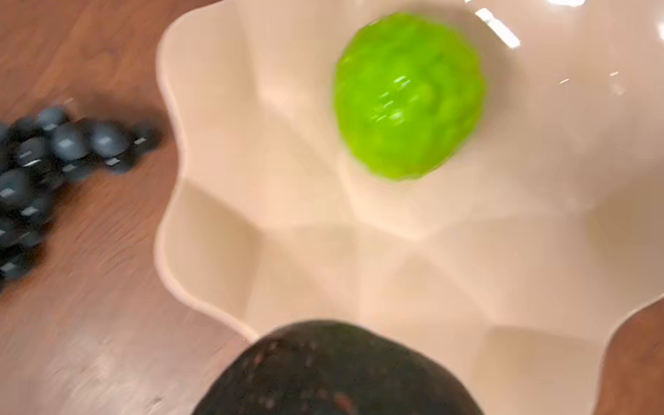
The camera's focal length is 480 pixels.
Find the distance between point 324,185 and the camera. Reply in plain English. The distance between the lens and point 324,185 is 269 mm.
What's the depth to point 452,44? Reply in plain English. The camera sees point 452,44 at a depth of 213 mm.
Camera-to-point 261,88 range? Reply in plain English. From the lens, point 261,88 is about 254 mm away.
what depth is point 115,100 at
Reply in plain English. Point 115,100 has a depth from the camera of 292 mm.
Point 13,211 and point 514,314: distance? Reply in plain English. Point 13,211 and point 514,314 are 268 mm apart.
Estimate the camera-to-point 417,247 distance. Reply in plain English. From the lens, point 417,247 is about 267 mm away.
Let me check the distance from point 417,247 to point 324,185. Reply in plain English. As the crow flies, point 417,247 to point 324,185 is 61 mm.
